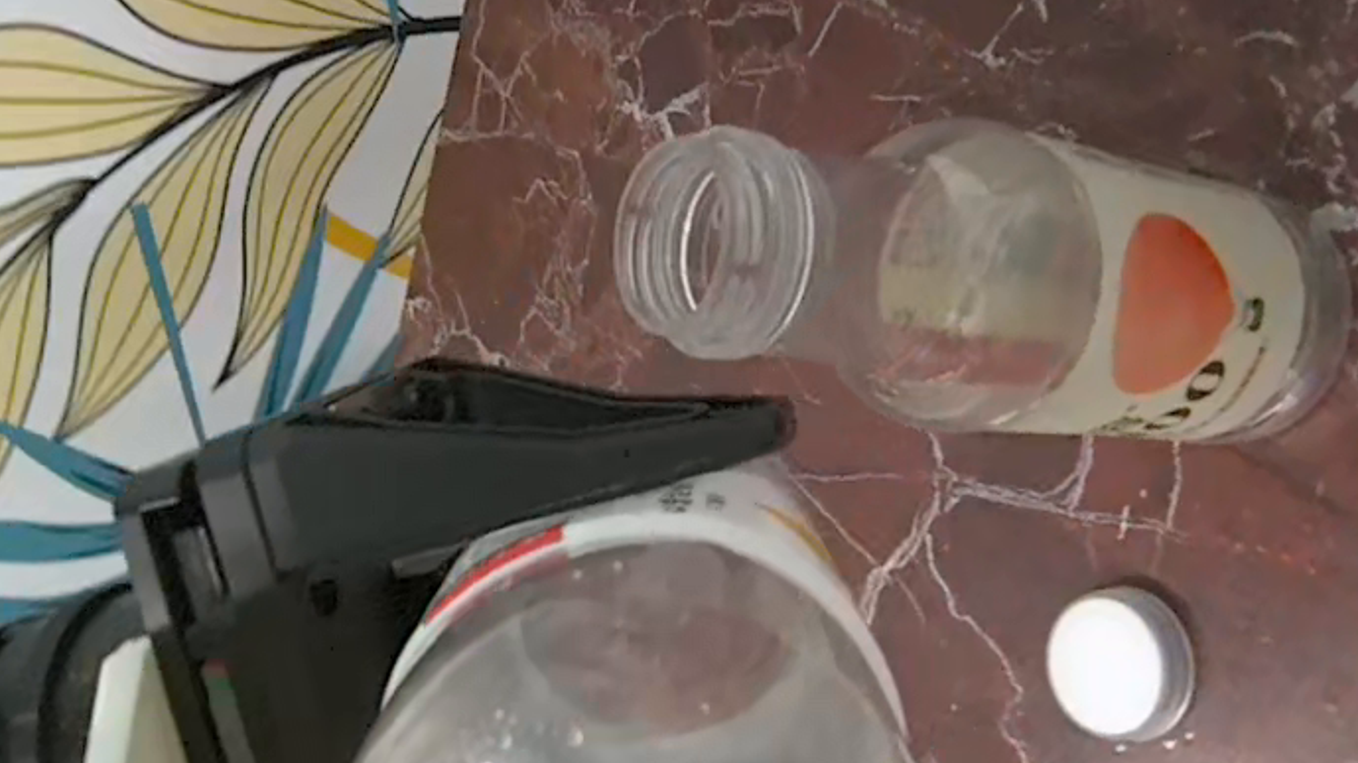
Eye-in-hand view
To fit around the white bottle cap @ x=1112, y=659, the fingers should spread 4.0 cm.
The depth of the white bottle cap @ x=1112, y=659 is 38.1 cm.
